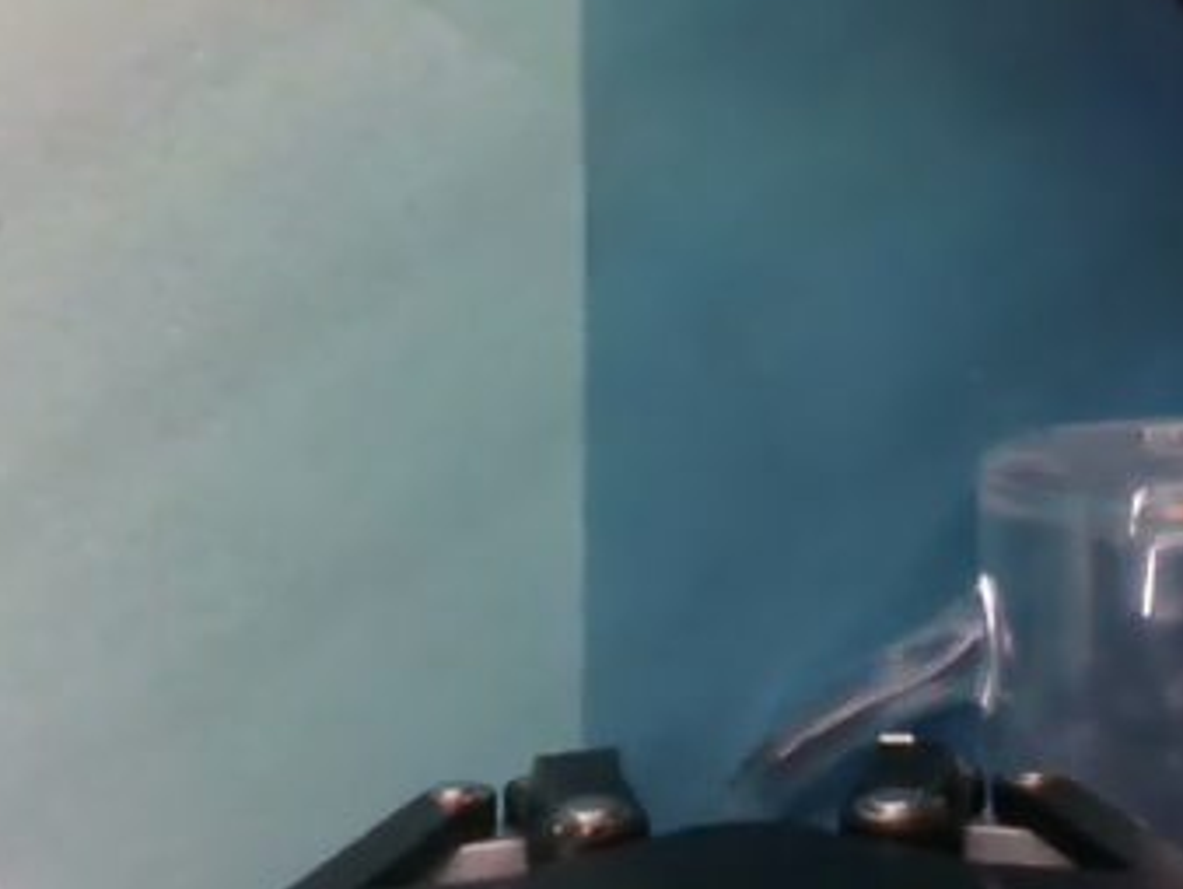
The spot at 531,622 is 0.0 inches above the table.
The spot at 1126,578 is 1.2 inches above the table.
